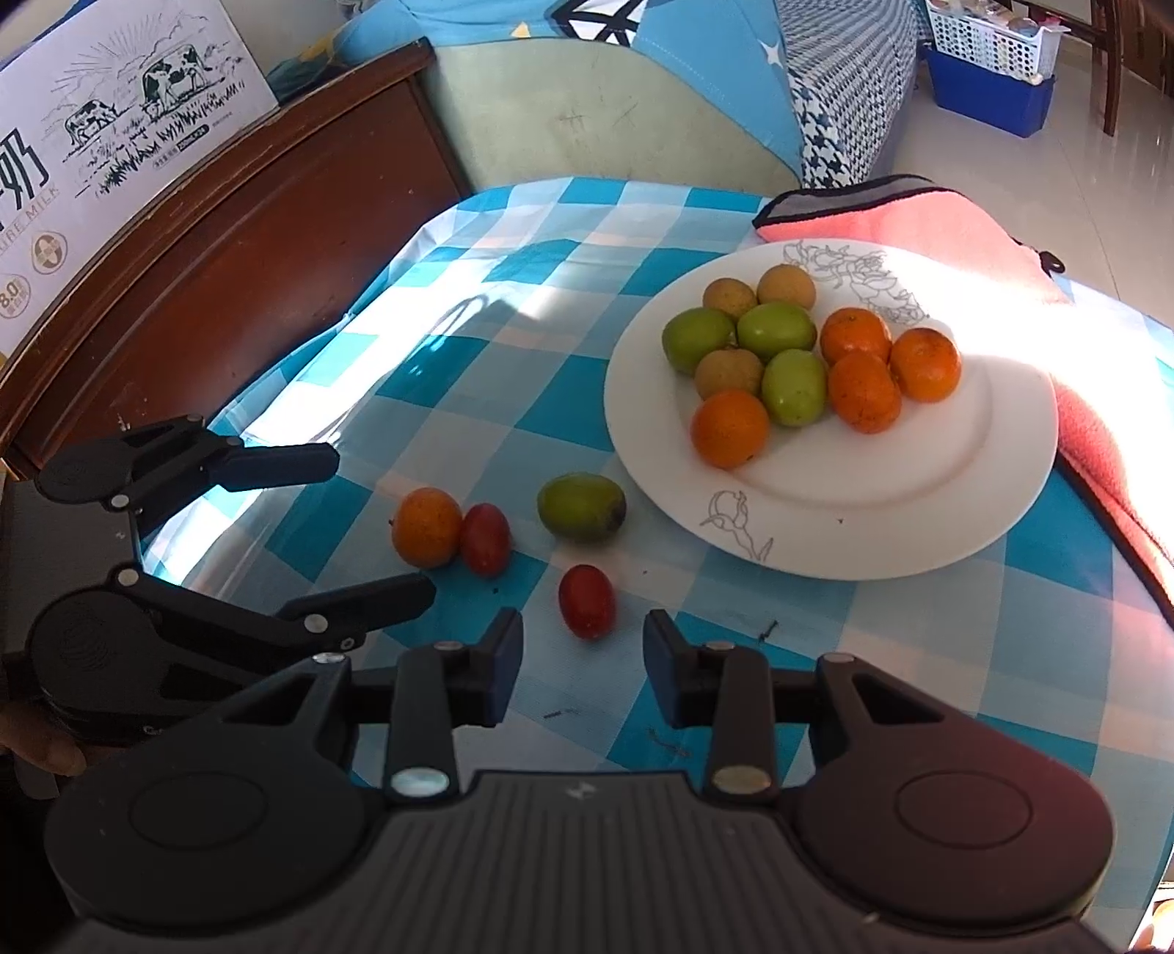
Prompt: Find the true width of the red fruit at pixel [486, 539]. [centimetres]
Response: Somewhere near 2.1cm.

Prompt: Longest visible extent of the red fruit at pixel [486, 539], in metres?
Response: Around 0.030m, longest side.

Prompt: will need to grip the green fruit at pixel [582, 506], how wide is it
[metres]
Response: Somewhere near 0.034m.

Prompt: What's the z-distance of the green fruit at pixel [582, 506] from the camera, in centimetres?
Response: Looks like 19.8cm.

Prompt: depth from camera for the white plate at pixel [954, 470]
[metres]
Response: Roughly 0.172m.

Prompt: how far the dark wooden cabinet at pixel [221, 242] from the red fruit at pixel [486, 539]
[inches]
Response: 12.2in

